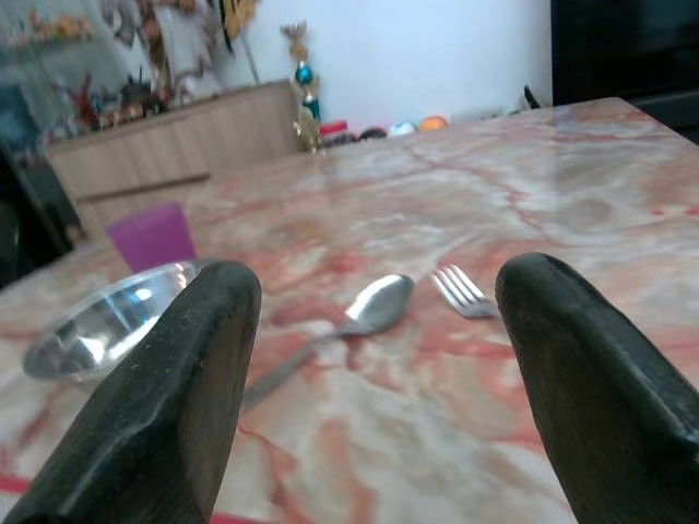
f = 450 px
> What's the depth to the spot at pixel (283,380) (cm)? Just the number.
26.0
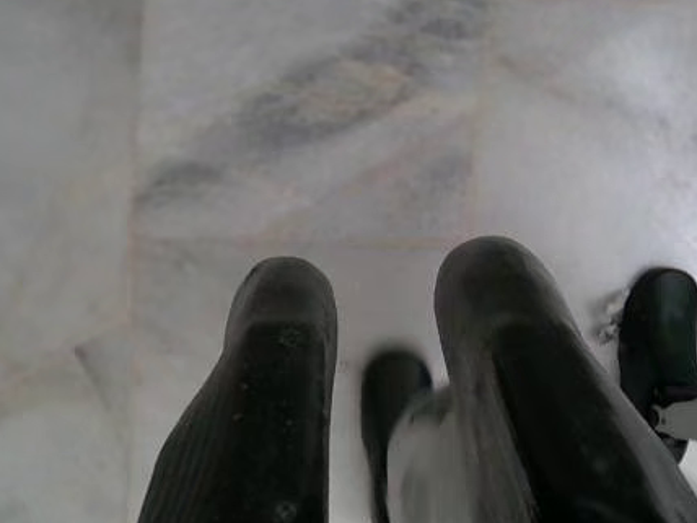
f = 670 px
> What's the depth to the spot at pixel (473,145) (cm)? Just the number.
60.7
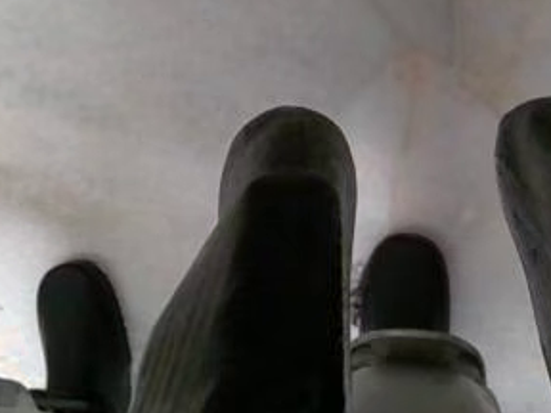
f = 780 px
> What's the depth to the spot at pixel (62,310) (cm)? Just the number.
65.2
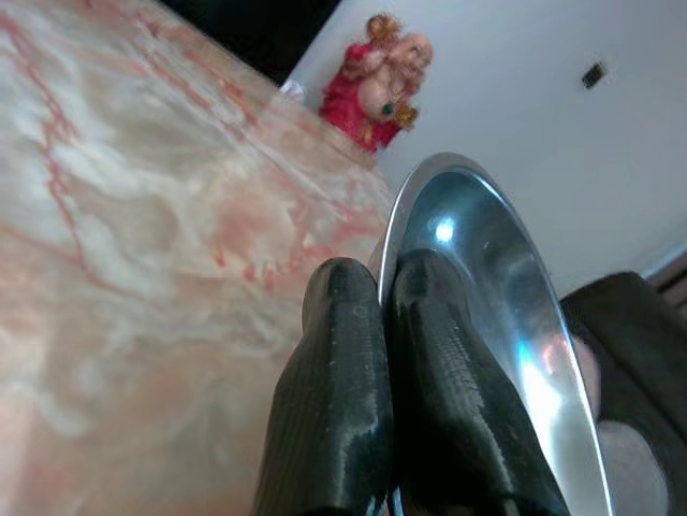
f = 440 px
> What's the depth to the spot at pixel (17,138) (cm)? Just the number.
25.9
